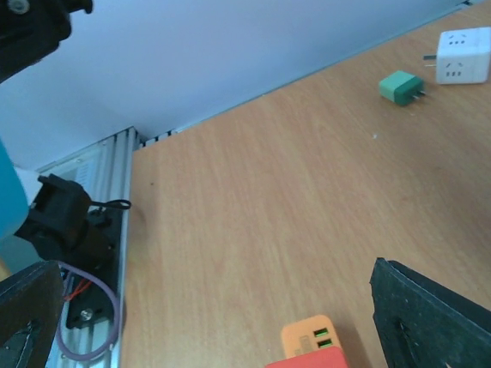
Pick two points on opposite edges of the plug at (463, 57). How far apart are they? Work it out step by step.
Actual span ≈ 7.2 cm
Endpoints: (463, 29), (463, 83)
Span in pixels = 83 - 29 = 54 px
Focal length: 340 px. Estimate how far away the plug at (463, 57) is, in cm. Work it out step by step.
Depth = focal length * actual span / span in pixels = 340 * 7.2 / 54 = 45.3 cm
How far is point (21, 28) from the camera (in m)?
0.131
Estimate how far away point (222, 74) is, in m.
0.675
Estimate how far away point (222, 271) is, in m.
0.416
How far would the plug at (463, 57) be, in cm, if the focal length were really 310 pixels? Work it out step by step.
Depth = focal length * actual span / span in pixels = 310 * 7.2 / 54 = 41.3 cm
